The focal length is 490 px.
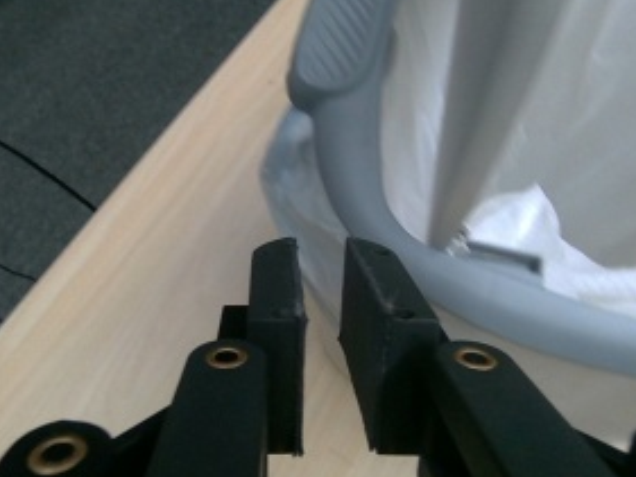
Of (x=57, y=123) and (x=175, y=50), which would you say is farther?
(x=175, y=50)

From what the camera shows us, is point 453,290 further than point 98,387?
No

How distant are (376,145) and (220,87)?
368 millimetres

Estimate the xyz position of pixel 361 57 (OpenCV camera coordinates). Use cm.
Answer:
(1.3, -5.7, 15.7)

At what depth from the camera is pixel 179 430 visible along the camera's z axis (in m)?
0.055

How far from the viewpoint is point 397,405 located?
7.9 centimetres

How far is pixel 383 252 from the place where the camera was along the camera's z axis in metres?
0.099

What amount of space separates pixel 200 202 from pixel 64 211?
0.890 metres

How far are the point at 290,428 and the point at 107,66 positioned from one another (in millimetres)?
1487

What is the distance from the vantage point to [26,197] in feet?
3.798

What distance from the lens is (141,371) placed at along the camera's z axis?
35.8 cm

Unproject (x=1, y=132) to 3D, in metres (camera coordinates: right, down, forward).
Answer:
(-0.845, -0.284, 1.239)

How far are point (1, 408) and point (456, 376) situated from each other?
0.389 m

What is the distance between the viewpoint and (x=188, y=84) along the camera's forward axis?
131.9cm

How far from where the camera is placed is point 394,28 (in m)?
0.171

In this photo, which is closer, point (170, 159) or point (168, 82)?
point (170, 159)

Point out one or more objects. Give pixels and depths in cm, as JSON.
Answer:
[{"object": "white liner bag", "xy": [612, 120], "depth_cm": 24.8}]

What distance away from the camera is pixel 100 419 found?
343 mm
